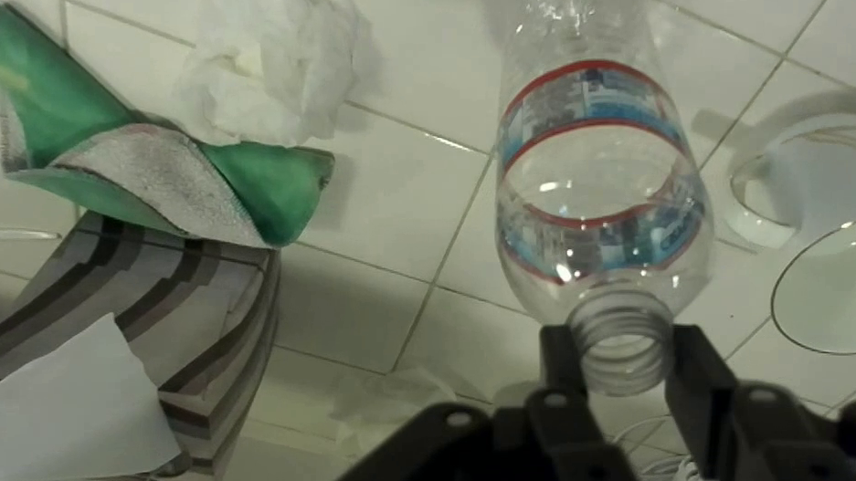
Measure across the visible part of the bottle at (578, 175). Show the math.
Real size: about 6.0 cm
Edges: (496, 176), (698, 174)
Apparent size = sqrt((698 - 496)^2 + (176 - 174)^2) = 202 px
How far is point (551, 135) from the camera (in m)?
0.196
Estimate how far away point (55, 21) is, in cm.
33.5
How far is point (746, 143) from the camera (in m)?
0.364
